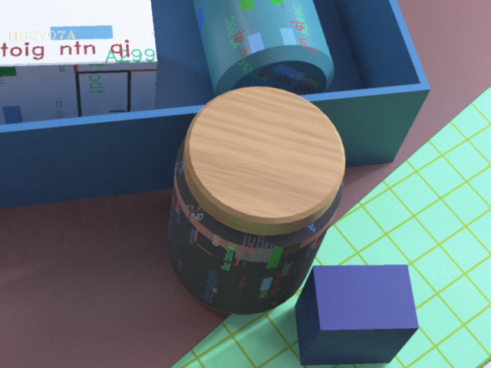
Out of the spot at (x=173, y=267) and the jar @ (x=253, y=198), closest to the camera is the jar @ (x=253, y=198).
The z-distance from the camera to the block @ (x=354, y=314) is 16.1 inches.
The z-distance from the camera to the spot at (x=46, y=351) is 17.0 inches.
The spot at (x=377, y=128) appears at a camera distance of 18.8 inches.
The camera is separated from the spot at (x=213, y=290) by 16.9 inches.
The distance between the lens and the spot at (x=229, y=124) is 15.2 inches.
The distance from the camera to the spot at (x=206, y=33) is 19.3 inches.
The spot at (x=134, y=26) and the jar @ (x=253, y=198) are 5.2 inches apart.
